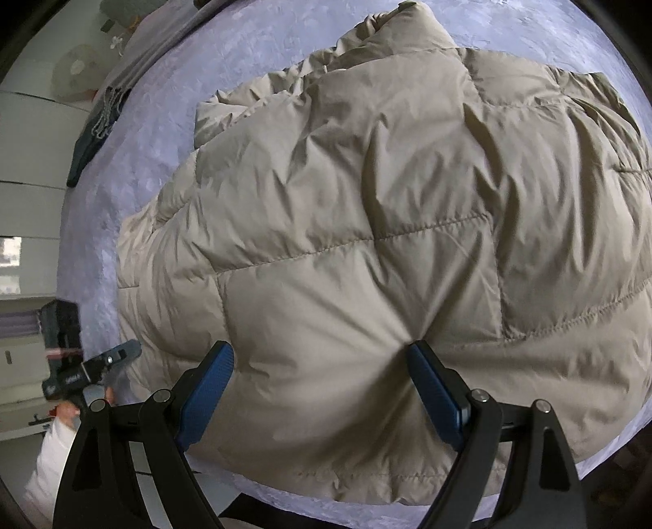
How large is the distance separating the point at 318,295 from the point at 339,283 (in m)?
0.010

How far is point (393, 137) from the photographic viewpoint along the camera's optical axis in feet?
0.305

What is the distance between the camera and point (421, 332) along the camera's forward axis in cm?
10.1

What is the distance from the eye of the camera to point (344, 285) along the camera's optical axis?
10.7cm

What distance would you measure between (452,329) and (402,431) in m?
0.052

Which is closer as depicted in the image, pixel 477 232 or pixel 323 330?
pixel 477 232

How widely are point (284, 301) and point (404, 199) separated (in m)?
0.069

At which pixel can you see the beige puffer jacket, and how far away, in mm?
(366, 251), 106 mm

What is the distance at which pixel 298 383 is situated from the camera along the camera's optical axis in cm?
11.3

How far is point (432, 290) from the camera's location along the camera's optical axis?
0.095 m

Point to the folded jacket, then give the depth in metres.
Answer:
(388, 251), 0.102 metres

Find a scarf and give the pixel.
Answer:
(94, 131)

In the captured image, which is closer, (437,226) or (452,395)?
(452,395)

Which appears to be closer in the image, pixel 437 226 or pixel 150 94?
pixel 437 226

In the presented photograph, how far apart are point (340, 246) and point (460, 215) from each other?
0.053m

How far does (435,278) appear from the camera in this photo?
9.4 centimetres

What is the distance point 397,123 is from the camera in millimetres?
91

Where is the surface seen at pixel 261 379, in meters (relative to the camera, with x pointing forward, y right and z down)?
(0.122, -0.032, 0.054)

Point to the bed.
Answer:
(530, 28)

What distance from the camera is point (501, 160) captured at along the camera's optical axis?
0.075 metres

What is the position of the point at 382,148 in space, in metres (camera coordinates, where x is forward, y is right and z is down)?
(0.094, 0.026, -0.054)
